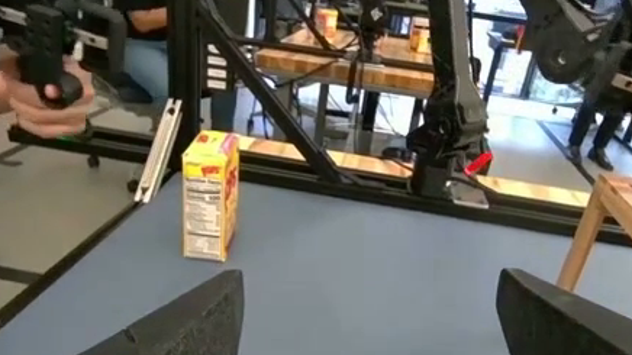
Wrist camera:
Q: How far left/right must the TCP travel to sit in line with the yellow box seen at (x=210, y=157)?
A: The left/right displacement of the yellow box seen at (x=210, y=157) relative to the tool tip is 135mm left.
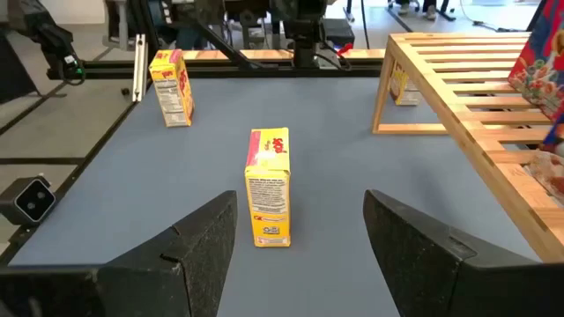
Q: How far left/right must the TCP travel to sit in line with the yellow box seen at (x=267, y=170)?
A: The left/right displacement of the yellow box seen at (x=267, y=170) relative to the tool tip is 23mm left.
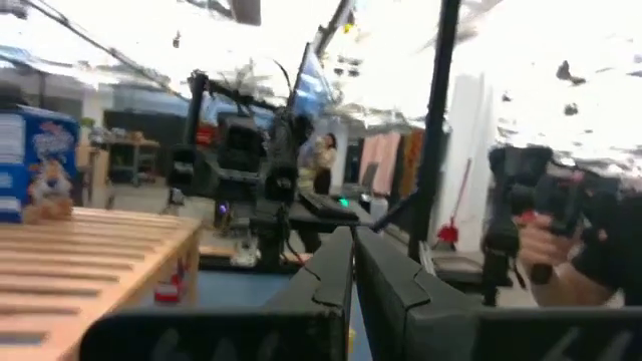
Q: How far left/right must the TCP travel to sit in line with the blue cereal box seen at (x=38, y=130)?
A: The left/right displacement of the blue cereal box seen at (x=38, y=130) relative to the tool tip is 331mm left.
